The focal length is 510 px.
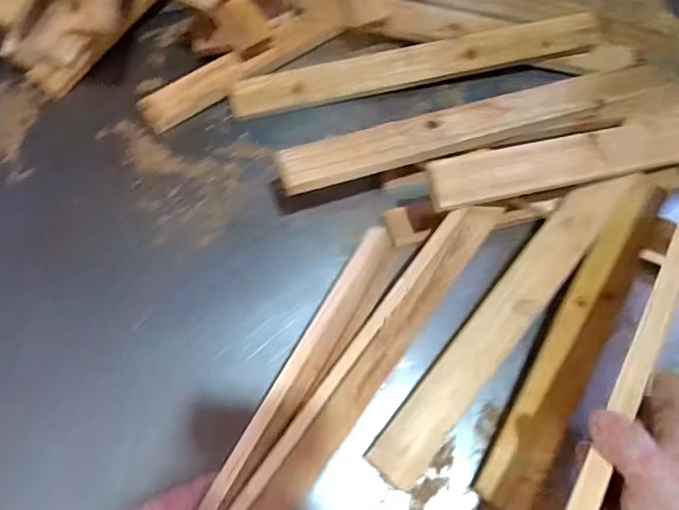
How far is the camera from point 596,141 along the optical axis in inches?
21.48

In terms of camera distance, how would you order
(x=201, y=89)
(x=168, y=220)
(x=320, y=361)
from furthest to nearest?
(x=201, y=89) → (x=168, y=220) → (x=320, y=361)

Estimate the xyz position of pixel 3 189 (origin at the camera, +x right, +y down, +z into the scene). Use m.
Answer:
(-0.416, -0.081, 0.631)

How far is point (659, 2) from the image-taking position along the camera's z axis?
80.4cm

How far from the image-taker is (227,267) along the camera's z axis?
0.608m

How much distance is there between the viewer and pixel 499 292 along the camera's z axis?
0.549 meters

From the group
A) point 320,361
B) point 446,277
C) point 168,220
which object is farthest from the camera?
point 168,220

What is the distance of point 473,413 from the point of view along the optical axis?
53.4cm

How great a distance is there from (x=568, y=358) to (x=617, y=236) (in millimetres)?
153

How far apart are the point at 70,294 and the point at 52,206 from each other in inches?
4.86

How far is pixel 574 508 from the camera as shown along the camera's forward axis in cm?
35.3

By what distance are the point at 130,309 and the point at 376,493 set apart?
329 millimetres

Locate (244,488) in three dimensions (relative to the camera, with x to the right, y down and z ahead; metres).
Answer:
(-0.077, 0.188, 0.409)

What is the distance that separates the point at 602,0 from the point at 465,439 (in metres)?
0.714

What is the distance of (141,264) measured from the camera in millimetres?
598

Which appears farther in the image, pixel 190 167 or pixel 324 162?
pixel 190 167

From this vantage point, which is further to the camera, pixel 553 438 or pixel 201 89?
pixel 201 89

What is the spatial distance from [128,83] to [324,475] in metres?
0.573

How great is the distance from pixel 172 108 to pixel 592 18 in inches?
23.03

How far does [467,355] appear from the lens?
0.521 metres

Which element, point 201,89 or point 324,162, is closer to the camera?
point 324,162

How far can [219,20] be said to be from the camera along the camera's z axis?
2.271ft

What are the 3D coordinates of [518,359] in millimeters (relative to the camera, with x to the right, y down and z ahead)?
(192, 112, 549)
